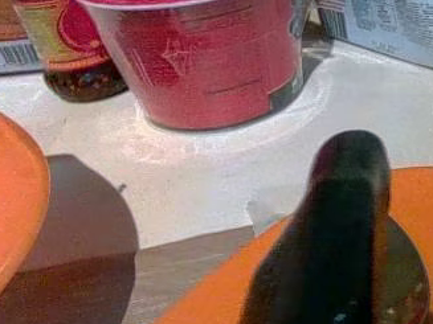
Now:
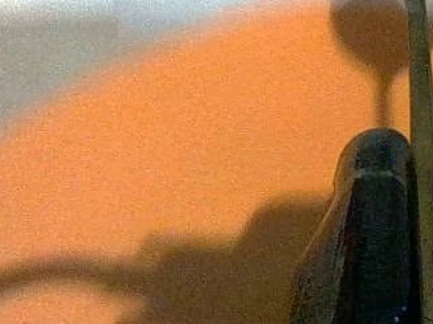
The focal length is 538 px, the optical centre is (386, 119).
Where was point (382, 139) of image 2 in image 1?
on the gripper
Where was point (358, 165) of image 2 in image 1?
on the gripper
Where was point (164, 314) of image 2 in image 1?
out of view
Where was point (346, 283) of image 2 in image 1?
on the gripper
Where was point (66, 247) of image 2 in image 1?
out of view
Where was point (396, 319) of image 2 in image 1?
on the gripper
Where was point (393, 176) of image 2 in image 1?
on the gripper
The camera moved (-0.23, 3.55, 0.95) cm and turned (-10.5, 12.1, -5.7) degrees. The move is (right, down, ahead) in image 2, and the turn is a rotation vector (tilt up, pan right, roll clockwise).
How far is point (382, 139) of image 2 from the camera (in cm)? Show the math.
Same point in image 1: it moves with the camera, so can't triangulate
Depth ≈ 9.8 cm
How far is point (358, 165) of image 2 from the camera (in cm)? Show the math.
Same point in image 1: it moves with the camera, so can't triangulate
Depth ≈ 8.5 cm
